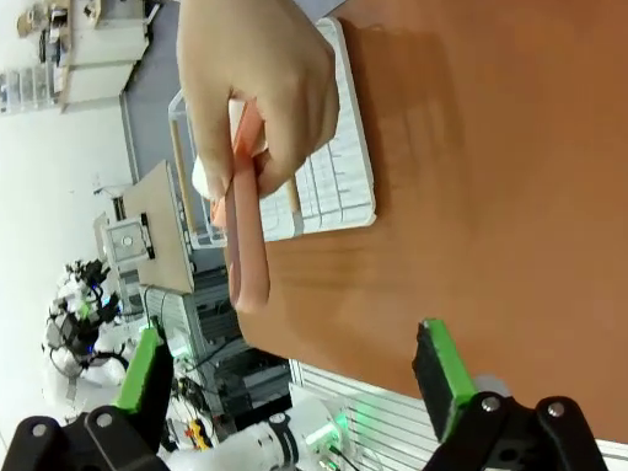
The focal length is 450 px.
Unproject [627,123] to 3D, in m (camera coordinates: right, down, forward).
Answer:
(0.288, -0.101, 0.328)

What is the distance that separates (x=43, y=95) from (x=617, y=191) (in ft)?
18.903

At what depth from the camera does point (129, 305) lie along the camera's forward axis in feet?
11.762

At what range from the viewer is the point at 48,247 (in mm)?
4542

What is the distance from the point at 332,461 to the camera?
0.955 metres

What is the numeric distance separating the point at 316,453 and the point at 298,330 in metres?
0.330

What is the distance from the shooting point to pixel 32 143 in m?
4.474

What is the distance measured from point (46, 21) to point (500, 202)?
555.9 cm

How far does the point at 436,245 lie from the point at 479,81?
0.694 ft

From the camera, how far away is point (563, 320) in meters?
0.420

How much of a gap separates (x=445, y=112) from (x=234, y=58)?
0.315 meters

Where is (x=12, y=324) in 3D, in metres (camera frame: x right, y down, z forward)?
(-3.430, 1.029, 4.207)

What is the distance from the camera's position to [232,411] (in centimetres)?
206.1

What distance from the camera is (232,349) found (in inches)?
81.20

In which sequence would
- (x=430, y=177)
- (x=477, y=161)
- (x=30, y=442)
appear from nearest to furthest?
(x=30, y=442)
(x=477, y=161)
(x=430, y=177)

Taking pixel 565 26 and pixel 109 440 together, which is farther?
pixel 565 26

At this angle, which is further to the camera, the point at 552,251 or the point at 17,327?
the point at 17,327

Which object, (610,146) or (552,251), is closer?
(610,146)

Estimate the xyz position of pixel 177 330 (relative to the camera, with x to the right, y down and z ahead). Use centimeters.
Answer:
(-66.4, 46.4, 207.5)

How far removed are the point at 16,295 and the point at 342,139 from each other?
5062 millimetres

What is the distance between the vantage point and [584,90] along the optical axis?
35.6cm

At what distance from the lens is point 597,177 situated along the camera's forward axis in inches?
14.37

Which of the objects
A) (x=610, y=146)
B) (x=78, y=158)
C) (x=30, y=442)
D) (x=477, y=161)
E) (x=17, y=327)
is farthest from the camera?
(x=78, y=158)
